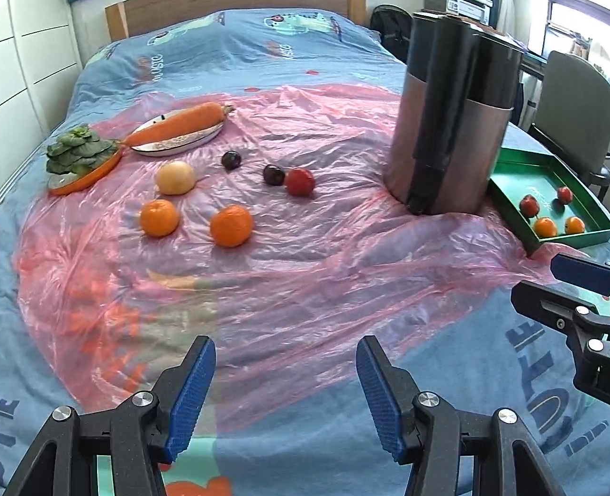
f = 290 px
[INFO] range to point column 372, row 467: 6.1 inches.
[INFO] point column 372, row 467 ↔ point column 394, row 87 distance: 34.3 inches.
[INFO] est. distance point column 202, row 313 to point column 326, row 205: 7.2 inches.
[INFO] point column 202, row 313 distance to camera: 9.3 inches.
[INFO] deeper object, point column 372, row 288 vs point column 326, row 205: Point column 326, row 205.
